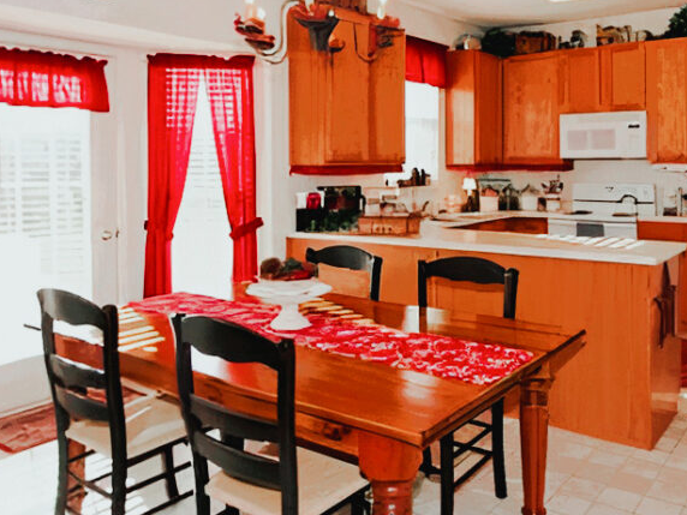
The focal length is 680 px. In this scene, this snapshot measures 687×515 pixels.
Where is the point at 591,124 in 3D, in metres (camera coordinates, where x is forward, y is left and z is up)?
(5.78, -2.16, 1.16)

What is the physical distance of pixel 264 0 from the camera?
430 centimetres

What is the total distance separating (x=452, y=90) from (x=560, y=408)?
345 centimetres

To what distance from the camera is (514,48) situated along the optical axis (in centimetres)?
624

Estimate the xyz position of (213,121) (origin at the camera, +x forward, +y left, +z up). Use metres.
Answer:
(4.35, 0.82, 0.86)

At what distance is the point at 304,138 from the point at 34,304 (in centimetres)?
187

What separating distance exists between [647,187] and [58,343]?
5.08 meters

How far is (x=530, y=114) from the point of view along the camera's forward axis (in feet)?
20.3

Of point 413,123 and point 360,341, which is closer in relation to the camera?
point 360,341

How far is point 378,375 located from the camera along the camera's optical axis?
6.56 feet

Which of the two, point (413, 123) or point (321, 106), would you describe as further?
point (413, 123)

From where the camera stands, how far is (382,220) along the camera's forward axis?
4.24m

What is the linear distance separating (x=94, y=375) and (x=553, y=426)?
2331 mm

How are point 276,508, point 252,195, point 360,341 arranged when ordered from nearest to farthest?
point 276,508, point 360,341, point 252,195

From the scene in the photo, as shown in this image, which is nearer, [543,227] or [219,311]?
[219,311]

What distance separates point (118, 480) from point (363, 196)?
10.5 feet

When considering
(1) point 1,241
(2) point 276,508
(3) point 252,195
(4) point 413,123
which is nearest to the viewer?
(2) point 276,508

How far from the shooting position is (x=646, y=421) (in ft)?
10.3

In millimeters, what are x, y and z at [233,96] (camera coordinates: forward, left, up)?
(4376, 693, 1029)

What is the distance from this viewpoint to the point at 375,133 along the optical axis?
462cm

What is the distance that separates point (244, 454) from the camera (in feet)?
5.97

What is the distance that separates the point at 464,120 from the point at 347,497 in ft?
15.0

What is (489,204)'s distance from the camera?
6.27 m
